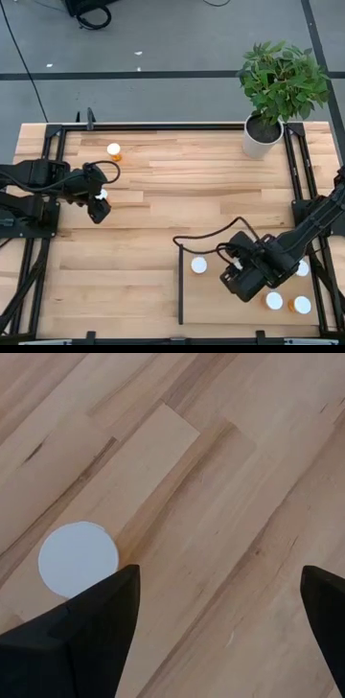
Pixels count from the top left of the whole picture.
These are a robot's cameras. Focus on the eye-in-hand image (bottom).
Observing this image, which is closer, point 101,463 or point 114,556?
point 114,556

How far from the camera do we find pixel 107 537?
19.1 cm

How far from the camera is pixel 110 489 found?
0.259m

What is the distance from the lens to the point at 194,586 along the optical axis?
260mm

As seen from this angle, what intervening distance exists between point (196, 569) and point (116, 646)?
181mm

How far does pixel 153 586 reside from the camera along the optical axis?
0.257 metres

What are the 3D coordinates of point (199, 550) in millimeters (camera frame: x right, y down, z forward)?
(24, 22, 263)

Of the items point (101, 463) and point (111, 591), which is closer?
point (111, 591)

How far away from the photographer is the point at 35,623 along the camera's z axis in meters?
0.067

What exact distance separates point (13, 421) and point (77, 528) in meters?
0.126

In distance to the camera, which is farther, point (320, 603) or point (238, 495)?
point (238, 495)

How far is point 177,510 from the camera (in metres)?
0.263

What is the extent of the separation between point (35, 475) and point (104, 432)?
65mm

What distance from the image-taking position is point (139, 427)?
265mm

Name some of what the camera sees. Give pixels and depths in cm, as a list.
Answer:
- white-capped bottle (79, 557): 18.9 cm

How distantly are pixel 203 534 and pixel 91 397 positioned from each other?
147 mm

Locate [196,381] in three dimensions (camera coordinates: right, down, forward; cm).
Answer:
(2.1, -12.7, 27.3)

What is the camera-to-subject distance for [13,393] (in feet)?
0.843
